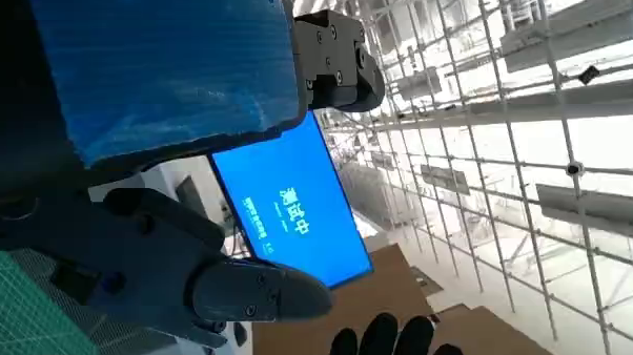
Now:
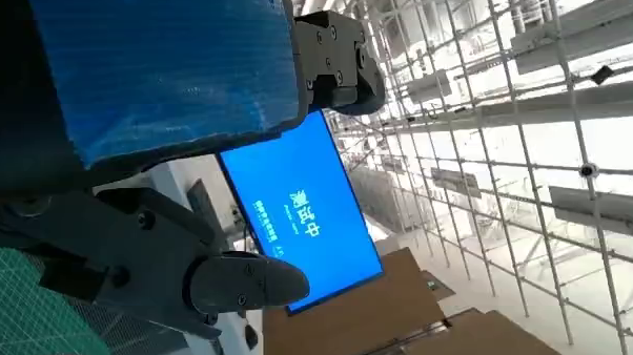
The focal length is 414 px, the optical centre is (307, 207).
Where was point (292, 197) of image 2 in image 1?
[282, 195]
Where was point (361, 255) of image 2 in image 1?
[350, 252]
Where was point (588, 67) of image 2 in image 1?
[575, 67]
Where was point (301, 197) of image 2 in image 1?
[290, 195]
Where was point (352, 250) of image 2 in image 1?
[342, 247]
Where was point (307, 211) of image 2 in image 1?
[297, 208]
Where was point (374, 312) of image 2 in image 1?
[363, 308]
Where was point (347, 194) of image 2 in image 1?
[337, 192]
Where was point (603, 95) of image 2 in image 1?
[589, 94]
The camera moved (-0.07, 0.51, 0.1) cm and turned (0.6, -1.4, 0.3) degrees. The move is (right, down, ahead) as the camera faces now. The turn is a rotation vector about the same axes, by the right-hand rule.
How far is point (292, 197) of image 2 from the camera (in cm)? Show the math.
Match in image 1: (282, 195)
Lens distortion: small
Without the rotation = (282, 195) rotated by (-0.6, 1.4, -0.3) degrees = (292, 199)
Parallax in y = 199 - 197 = 2 px, too small to triangulate
Depth by eye: about 127.7 cm
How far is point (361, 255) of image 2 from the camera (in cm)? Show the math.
Match in image 1: (350, 252)
Lens distortion: small
Without the rotation = (350, 252) rotated by (-0.6, 1.4, -0.3) degrees = (361, 256)
Parallax in y = 256 - 255 = 1 px, too small to triangulate
Depth by eye: about 132.0 cm
